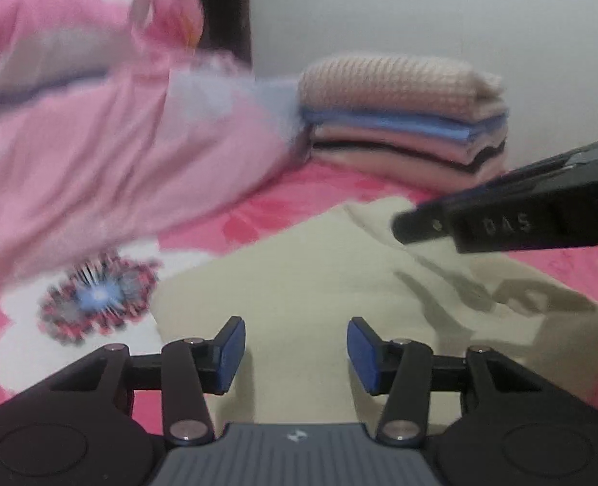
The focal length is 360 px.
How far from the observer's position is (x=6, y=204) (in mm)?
344

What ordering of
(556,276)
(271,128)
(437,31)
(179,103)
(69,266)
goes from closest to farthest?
(556,276)
(69,266)
(179,103)
(271,128)
(437,31)

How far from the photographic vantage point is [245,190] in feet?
1.54

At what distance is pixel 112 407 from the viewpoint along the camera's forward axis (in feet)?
0.20

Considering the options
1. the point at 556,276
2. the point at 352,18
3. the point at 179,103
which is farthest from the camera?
the point at 352,18

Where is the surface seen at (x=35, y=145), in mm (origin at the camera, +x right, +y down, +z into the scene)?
(-349, -128, 371)

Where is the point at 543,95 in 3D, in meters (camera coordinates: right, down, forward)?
(0.884, -0.529, 1.000)

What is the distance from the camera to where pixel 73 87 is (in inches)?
16.56

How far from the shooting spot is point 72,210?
35.4 centimetres

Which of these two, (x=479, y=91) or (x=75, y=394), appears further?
(x=479, y=91)

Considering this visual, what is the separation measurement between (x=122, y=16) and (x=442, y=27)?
1204mm

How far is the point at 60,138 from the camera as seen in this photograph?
38.2cm

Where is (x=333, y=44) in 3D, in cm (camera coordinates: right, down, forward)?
(16.8, -94.1, 152.5)

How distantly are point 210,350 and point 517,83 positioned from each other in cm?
140.2

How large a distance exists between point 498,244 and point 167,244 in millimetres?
337

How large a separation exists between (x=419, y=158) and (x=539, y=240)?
1.317ft

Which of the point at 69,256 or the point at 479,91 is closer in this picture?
the point at 69,256

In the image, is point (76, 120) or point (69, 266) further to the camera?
point (76, 120)

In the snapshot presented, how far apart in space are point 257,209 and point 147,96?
0.744ft

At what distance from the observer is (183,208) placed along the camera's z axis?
420 millimetres

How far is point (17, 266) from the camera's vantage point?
30.3 cm

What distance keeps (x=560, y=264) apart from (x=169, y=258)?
41.0 cm

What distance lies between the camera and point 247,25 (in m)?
1.82
